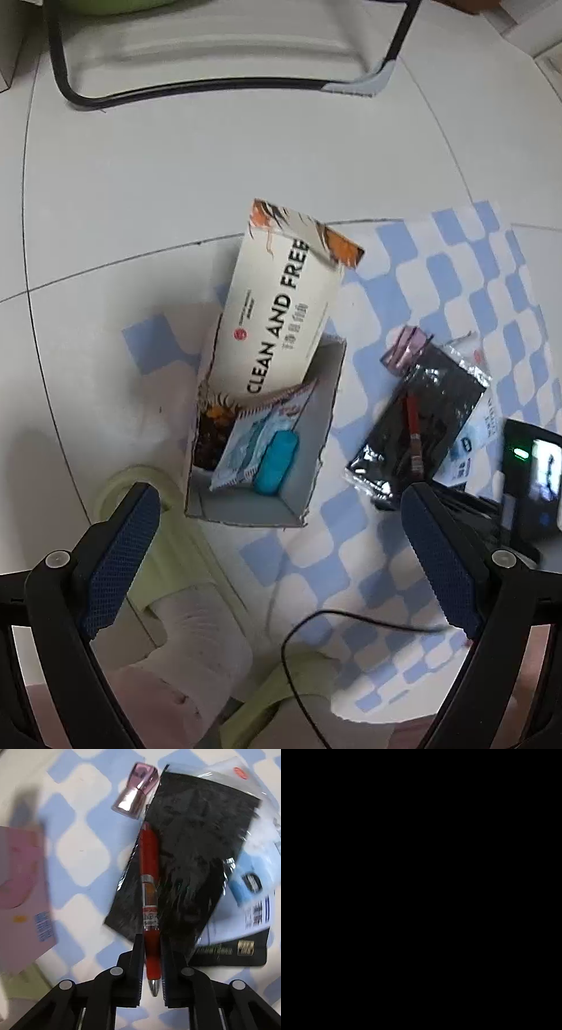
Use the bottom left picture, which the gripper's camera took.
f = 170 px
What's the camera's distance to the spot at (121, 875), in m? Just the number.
0.170

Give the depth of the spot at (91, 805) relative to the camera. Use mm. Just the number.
171

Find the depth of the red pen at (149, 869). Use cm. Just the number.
13.1

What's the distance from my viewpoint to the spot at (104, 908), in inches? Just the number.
7.1

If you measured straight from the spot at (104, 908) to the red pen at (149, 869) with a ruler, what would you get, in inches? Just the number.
3.1

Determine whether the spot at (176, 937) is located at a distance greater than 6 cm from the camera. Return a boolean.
true

